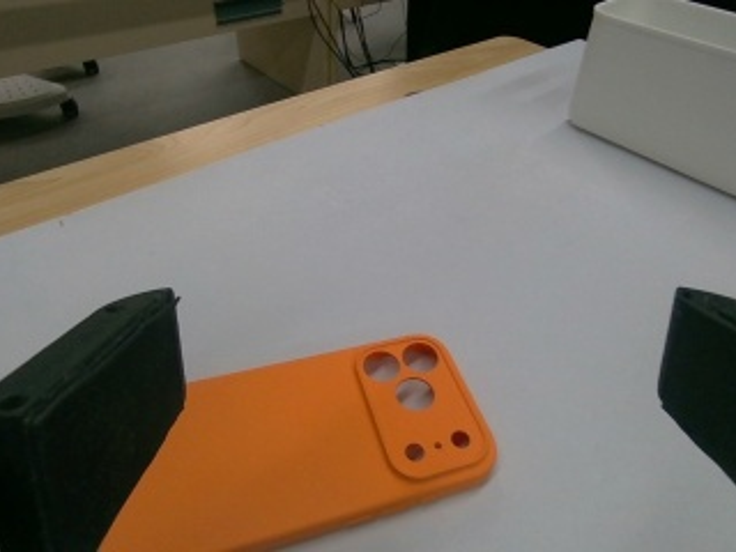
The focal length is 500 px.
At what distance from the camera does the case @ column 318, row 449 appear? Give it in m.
The camera is 0.200 metres from the case @ column 318, row 449.

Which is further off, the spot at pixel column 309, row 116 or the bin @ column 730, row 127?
The spot at pixel column 309, row 116, by depth.

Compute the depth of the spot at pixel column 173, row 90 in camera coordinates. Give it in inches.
Depth: 69.7 inches.

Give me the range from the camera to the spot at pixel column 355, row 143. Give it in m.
I'd say 0.399 metres.

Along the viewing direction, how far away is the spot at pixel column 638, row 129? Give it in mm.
That's 395 millimetres.

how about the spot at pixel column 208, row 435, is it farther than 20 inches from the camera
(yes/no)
no

